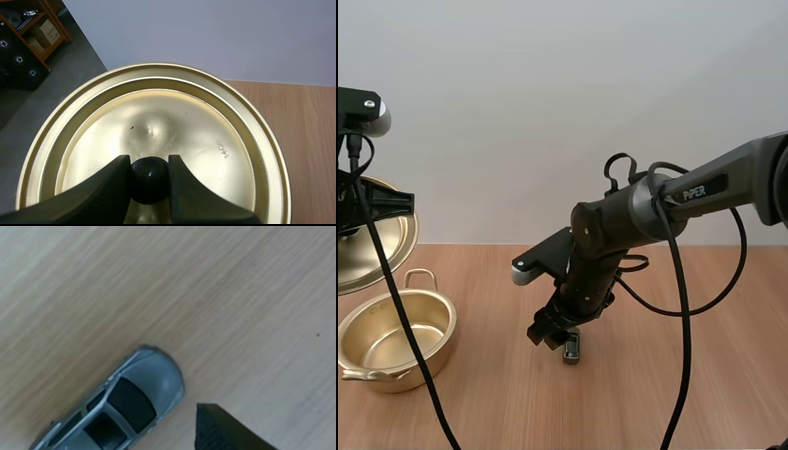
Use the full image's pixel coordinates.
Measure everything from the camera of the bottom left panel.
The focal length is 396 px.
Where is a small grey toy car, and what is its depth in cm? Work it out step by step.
Pixel: (105, 423)
Endpoints: (86, 398), (131, 446)
Apparent size = sqrt((131 - 86)^2 + (446 - 398)^2) = 66 px
Real size: about 2.3 cm
Depth = focal length * real size / apparent size = 396 * 2.3 / 66 = 13.8 cm
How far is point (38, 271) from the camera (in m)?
0.163
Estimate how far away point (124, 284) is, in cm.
16.5
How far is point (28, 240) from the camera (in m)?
0.163
